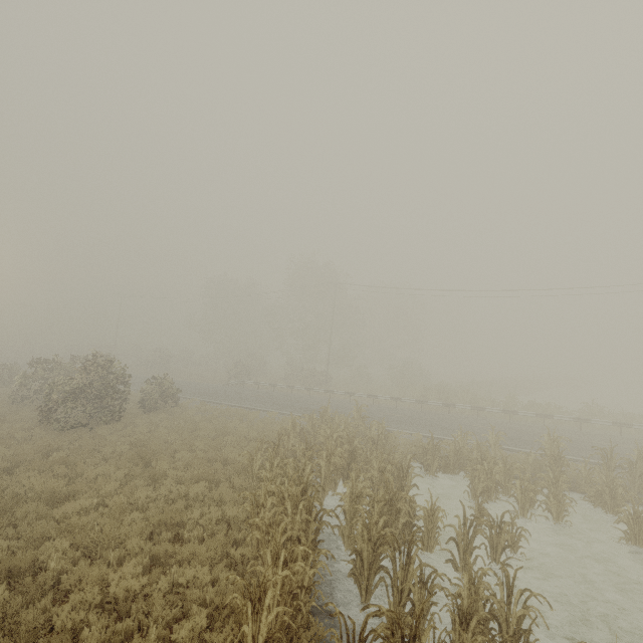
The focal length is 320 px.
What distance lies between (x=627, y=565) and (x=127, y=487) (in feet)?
46.0

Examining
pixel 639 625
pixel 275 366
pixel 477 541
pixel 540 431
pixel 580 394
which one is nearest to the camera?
pixel 639 625

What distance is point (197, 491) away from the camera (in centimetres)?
953

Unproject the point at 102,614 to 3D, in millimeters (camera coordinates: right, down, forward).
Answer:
(-3690, 4946, 5430)

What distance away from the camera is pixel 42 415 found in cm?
1539

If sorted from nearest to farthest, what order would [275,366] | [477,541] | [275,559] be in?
1. [275,559]
2. [477,541]
3. [275,366]

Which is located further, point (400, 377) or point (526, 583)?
point (400, 377)

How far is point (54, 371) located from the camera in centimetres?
2033

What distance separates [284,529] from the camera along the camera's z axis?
684 centimetres

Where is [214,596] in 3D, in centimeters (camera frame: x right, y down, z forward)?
(-195, 500, 585)

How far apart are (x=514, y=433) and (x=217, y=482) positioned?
16510 millimetres

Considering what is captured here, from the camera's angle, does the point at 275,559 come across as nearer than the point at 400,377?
Yes

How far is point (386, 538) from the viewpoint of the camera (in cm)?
599

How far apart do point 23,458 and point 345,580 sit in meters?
12.0

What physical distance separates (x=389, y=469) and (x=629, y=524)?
6.47 metres

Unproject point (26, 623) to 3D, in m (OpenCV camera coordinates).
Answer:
(-4.56, 4.67, 4.98)

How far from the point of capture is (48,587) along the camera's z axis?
19.1 ft

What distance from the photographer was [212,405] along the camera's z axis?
23969mm

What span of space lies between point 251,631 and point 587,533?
37.2ft

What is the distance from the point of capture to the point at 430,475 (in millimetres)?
12891
